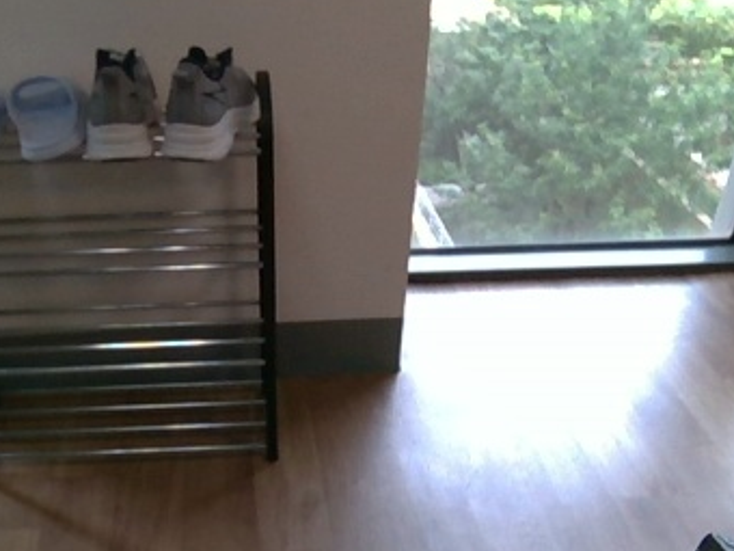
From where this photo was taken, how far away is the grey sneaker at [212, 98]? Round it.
111 cm
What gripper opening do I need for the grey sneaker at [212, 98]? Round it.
12 cm
